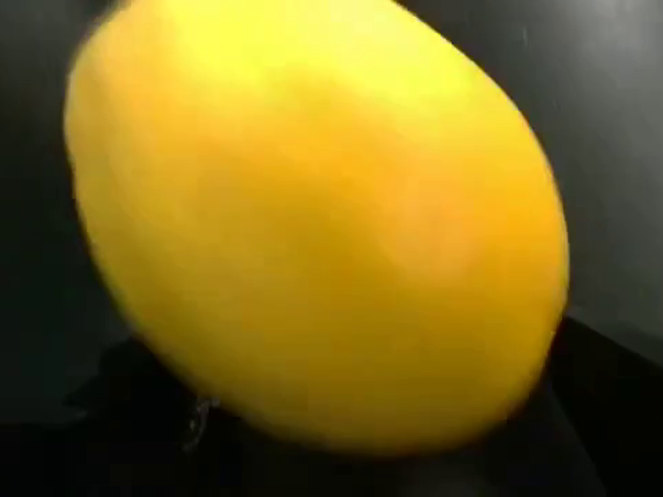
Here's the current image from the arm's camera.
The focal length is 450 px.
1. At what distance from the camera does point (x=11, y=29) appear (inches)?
5 inches, roughly.
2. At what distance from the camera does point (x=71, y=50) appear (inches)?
5 inches, roughly.
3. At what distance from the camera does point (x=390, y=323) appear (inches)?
3 inches, roughly.
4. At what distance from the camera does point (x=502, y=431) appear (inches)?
4 inches, roughly.
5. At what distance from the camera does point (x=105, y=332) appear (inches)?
4 inches, roughly.
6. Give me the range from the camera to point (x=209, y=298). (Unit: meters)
Around 0.07 meters.
